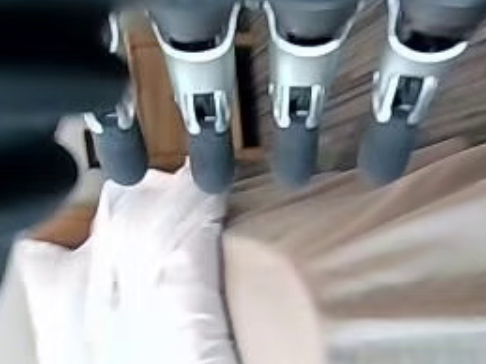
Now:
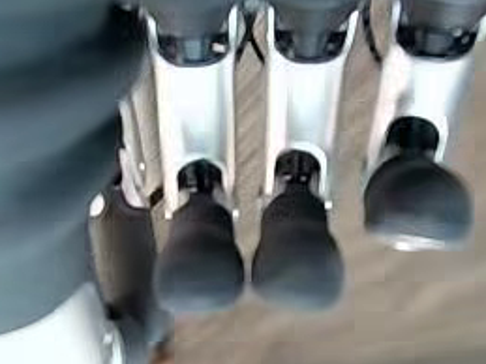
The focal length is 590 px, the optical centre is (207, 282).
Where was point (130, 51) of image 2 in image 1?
on the gripper
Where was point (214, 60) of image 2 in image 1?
on the gripper
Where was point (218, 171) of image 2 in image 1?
on the gripper
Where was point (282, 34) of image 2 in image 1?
on the gripper
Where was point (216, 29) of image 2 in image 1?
on the gripper
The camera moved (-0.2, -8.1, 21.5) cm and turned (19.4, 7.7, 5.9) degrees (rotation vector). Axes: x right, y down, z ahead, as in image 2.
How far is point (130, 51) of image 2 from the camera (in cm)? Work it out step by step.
Match in image 1: it moves with the camera, so can't triangulate
Estimated depth ≈ 7.7 cm
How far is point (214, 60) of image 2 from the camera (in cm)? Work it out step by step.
Match in image 1: it moves with the camera, so can't triangulate
Estimated depth ≈ 12.6 cm
